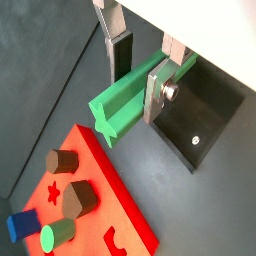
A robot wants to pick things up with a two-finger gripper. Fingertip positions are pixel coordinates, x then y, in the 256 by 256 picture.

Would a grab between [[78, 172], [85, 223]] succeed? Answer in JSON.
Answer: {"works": true}

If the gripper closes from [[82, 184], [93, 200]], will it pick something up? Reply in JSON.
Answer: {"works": false, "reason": "too_narrow"}

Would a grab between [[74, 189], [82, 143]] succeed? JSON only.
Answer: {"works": false, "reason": "slips"}

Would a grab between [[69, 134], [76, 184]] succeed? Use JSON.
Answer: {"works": false, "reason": "slips"}

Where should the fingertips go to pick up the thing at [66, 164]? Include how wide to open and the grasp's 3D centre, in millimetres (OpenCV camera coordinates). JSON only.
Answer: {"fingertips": [[64, 180], [66, 142]], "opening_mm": 53, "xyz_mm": [-113, 46, 296]}

